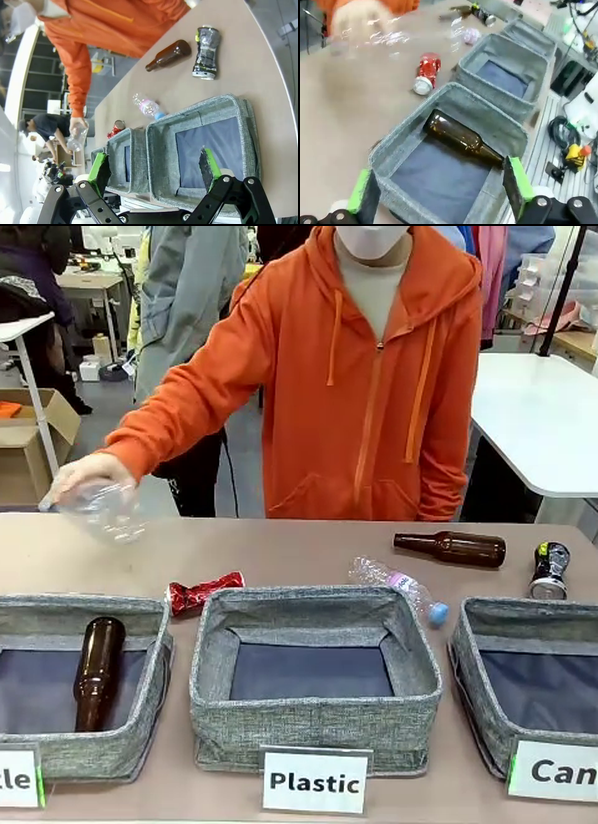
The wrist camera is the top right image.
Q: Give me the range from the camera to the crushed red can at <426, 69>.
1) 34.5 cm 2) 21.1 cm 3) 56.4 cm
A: 3
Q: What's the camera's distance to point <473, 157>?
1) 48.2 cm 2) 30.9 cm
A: 1
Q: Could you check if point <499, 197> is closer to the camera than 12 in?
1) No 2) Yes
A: 1
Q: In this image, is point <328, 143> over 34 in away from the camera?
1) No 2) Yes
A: 1
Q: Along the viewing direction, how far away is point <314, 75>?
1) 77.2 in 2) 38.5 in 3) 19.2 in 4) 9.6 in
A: 3
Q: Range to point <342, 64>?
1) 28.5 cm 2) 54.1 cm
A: 2
